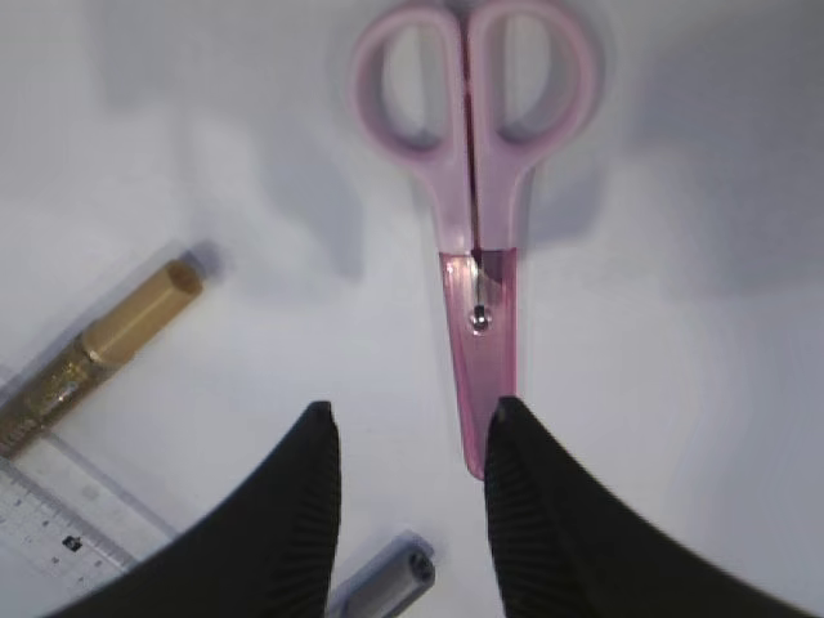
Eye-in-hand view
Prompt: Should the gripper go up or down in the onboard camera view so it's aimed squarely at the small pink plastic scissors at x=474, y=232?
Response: Up from the camera's view.

